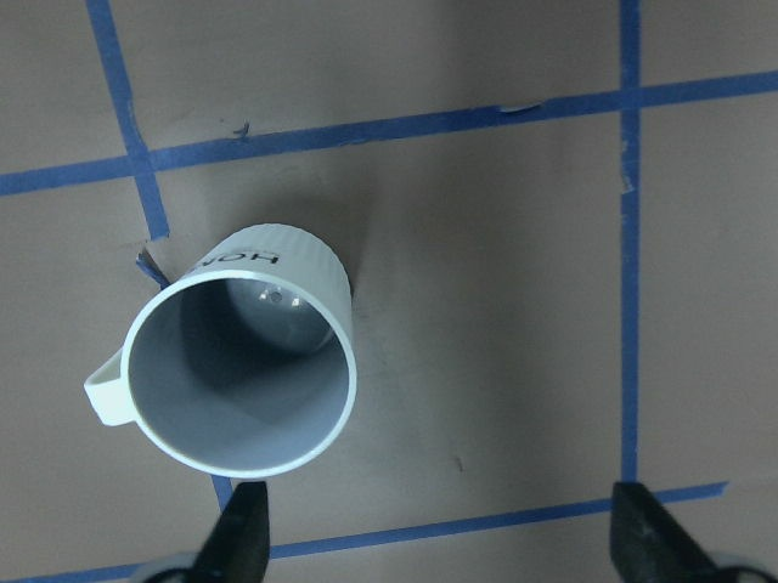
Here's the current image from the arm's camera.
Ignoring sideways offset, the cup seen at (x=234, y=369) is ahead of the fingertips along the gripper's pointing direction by 12 cm.
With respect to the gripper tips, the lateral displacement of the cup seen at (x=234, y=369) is 9 cm left.
